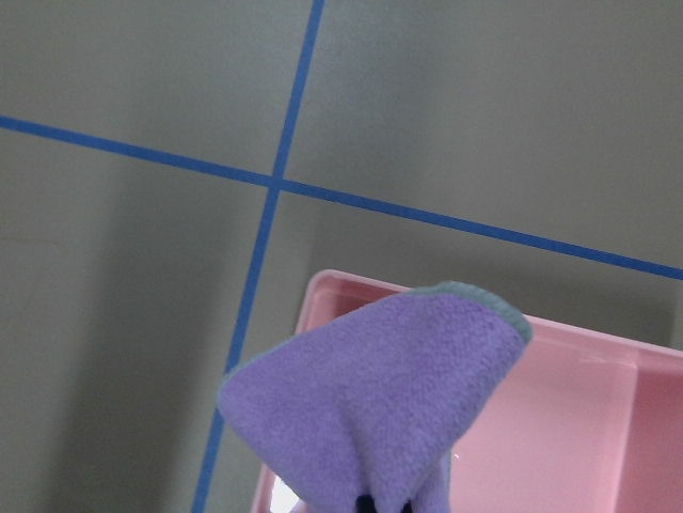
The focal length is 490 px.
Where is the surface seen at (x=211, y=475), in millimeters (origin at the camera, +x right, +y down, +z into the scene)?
(-107, 180, 404)

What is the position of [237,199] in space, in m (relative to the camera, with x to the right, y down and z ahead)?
(-0.091, -0.048, 0.426)

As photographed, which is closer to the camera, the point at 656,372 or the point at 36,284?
the point at 36,284

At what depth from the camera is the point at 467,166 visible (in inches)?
17.74

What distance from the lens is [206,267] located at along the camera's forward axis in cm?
41.8

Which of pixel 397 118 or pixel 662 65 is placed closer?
pixel 397 118

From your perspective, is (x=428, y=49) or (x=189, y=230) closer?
(x=189, y=230)

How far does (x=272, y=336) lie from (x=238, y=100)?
0.680 feet

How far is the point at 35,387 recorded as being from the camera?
1.298ft

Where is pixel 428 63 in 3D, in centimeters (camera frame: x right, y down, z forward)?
(7.9, -17.7, 45.6)

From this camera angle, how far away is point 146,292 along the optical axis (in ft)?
1.350

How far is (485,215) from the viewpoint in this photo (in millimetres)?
448

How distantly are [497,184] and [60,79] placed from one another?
0.393m

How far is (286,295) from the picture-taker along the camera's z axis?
1.389 ft

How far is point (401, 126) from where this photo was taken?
448 mm

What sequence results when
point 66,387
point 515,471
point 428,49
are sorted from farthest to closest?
point 428,49
point 515,471
point 66,387

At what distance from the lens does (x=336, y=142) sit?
440 millimetres

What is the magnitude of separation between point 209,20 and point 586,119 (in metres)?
0.359

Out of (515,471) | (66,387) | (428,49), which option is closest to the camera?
(66,387)

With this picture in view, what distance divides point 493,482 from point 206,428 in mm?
249

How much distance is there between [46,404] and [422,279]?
0.326m

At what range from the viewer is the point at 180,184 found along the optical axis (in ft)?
1.386

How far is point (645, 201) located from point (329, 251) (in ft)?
0.996
